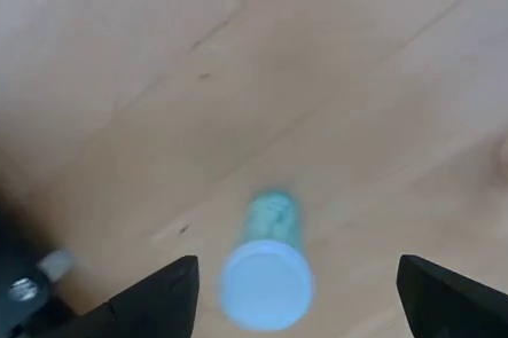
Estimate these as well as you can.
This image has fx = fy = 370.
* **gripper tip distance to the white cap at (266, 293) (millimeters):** 11
